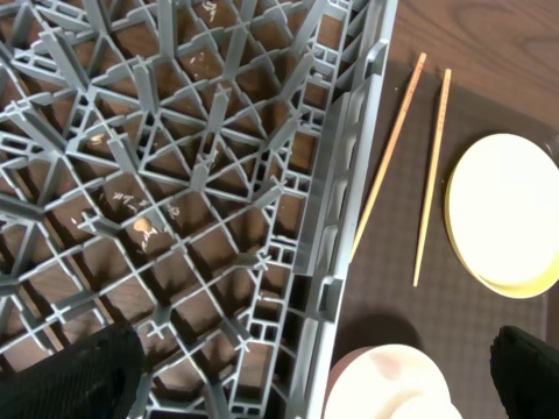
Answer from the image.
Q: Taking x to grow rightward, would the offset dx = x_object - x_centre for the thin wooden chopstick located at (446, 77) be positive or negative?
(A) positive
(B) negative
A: A
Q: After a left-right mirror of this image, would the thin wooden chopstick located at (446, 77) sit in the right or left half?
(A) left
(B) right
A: A
